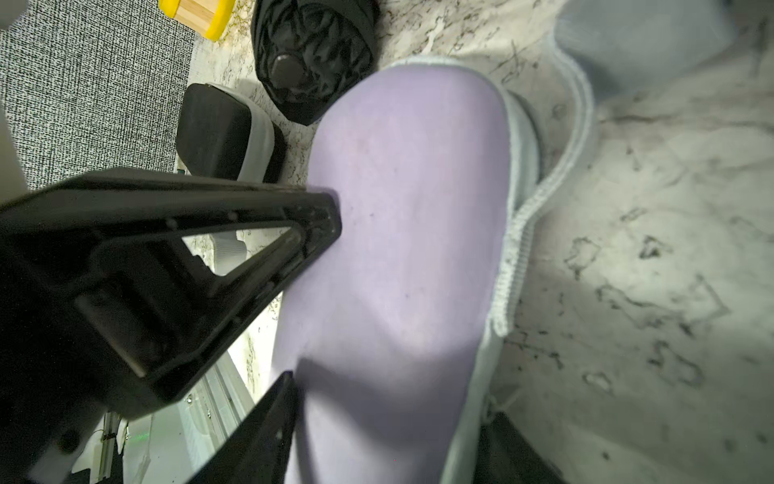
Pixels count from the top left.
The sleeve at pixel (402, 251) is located 5 centimeters from the end effector's fingertips.
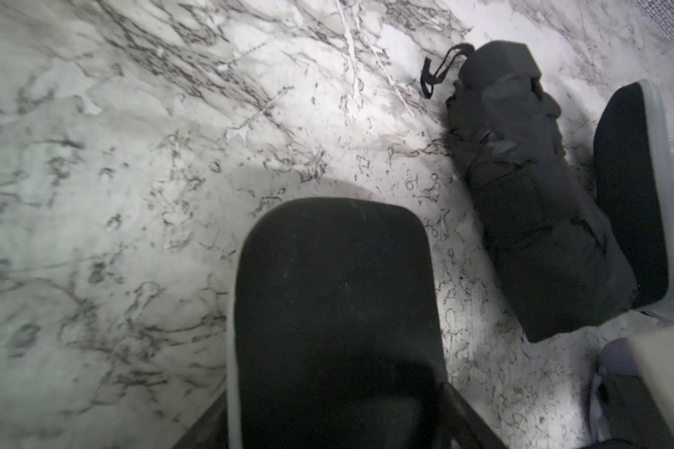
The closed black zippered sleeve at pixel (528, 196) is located 13 centimeters from the end effector's fingertips.
